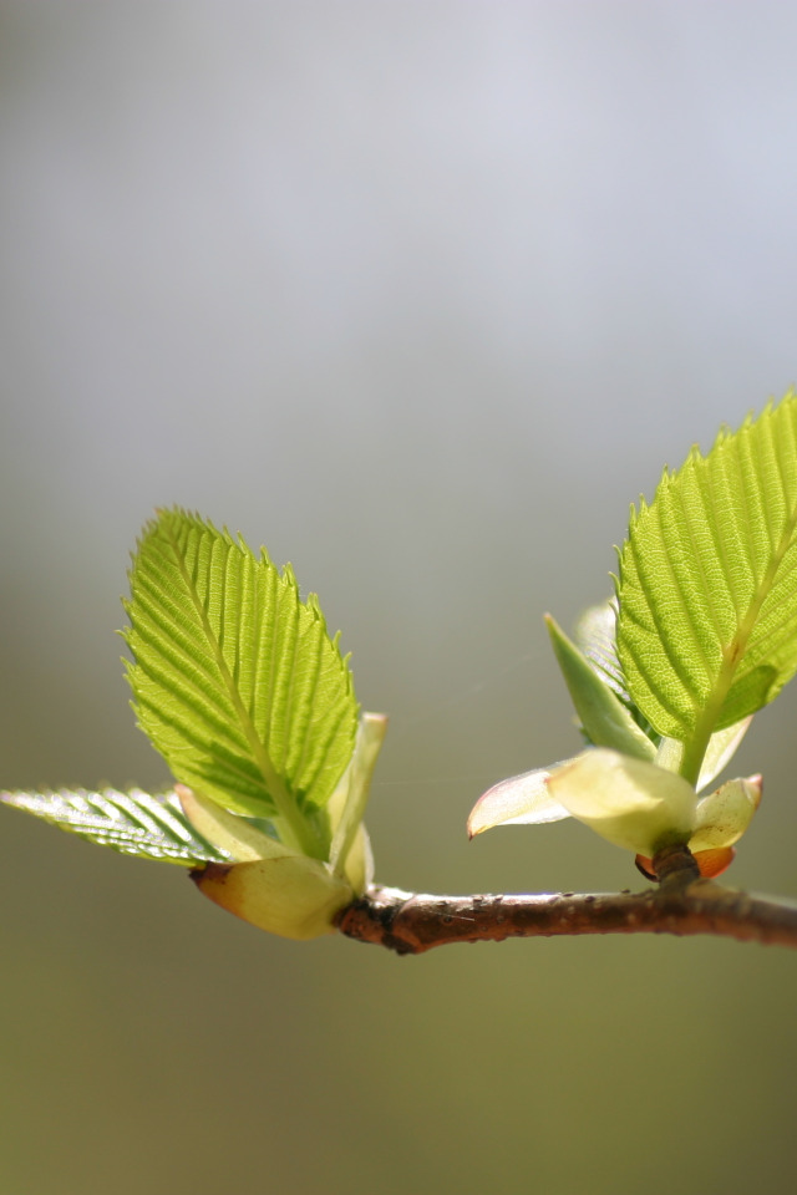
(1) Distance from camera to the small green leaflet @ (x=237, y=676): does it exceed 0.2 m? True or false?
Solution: false
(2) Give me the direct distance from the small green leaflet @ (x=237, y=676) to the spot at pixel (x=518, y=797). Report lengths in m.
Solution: Around 0.024 m.
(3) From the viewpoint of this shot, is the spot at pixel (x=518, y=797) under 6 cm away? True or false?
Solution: false
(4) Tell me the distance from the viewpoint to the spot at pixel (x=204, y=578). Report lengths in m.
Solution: It's about 0.092 m away.
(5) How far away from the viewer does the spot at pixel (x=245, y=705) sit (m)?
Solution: Its depth is about 0.096 m.
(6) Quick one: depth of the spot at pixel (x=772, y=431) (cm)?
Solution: Somewhere near 8.5 cm.
